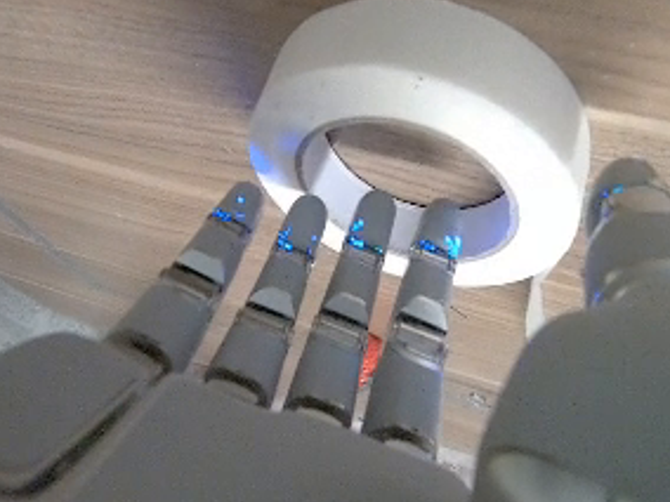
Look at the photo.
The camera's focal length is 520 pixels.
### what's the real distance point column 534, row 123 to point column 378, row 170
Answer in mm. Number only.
82

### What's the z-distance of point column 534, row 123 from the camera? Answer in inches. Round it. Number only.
5

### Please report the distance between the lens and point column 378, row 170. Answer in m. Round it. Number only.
0.21

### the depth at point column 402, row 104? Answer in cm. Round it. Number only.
14

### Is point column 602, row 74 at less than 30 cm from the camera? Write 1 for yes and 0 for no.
1

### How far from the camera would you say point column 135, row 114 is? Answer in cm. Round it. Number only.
25

